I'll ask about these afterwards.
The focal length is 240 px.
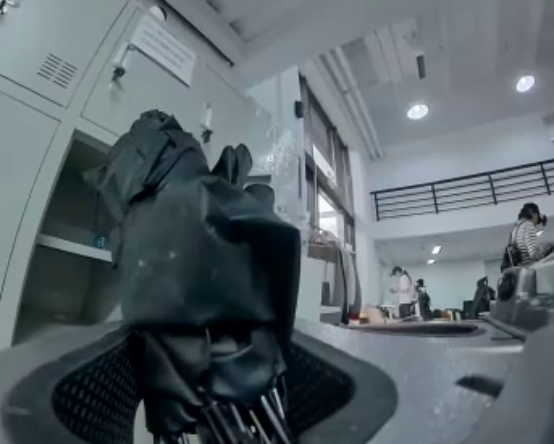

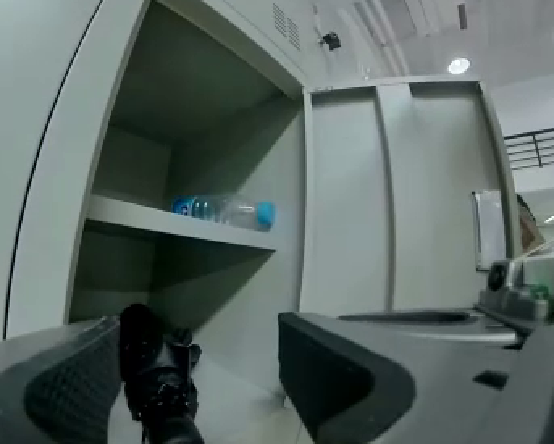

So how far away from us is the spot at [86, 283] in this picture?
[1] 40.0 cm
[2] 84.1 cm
[1] 40.0 cm
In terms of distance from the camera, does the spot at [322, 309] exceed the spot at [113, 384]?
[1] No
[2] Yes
[2] Yes
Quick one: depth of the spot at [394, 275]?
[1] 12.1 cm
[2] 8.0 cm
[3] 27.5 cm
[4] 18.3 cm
[3] 27.5 cm
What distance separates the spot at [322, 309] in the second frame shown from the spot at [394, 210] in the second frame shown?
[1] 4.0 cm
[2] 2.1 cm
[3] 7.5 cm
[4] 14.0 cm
[4] 14.0 cm
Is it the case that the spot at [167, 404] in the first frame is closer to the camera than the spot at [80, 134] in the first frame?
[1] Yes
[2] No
[1] Yes
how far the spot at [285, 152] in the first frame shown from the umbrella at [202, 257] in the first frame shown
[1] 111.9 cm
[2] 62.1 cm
[1] 111.9 cm
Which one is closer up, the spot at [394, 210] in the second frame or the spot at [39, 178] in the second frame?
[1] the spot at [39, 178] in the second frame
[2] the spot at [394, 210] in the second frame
[1] the spot at [39, 178] in the second frame
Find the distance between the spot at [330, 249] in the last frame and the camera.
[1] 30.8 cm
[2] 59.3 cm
[1] 30.8 cm
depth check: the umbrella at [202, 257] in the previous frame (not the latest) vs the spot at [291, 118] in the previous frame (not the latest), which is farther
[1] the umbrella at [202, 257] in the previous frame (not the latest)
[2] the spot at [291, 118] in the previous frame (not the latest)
[2] the spot at [291, 118] in the previous frame (not the latest)
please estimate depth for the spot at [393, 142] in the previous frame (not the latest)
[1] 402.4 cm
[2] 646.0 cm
[2] 646.0 cm
